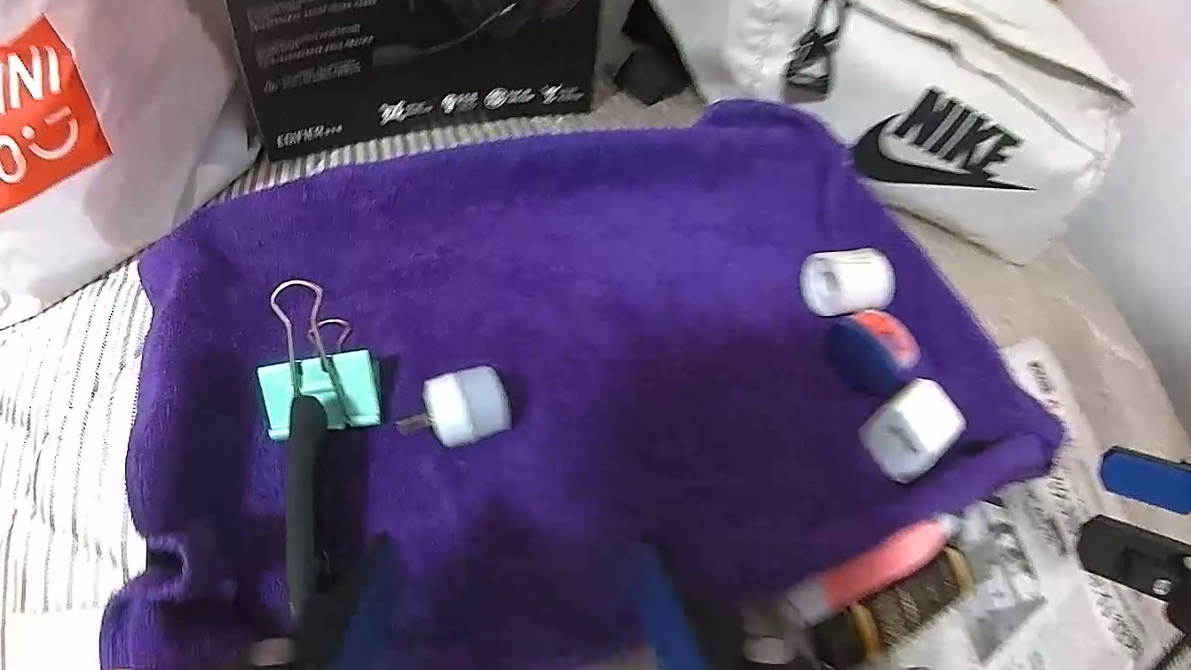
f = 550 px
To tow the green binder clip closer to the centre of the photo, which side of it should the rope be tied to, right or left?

right

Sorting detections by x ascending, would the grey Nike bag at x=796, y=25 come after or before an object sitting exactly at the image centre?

after

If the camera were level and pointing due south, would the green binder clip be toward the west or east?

east

